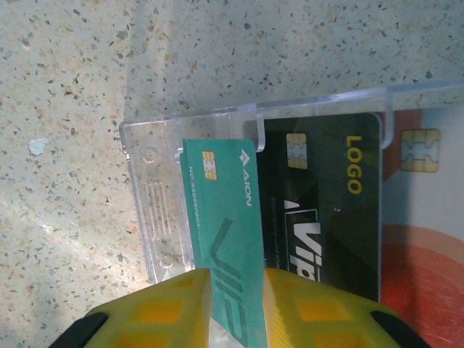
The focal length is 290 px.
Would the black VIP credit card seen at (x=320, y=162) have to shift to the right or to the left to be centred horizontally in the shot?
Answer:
Left.
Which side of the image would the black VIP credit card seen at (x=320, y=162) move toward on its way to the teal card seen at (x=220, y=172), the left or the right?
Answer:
Left.
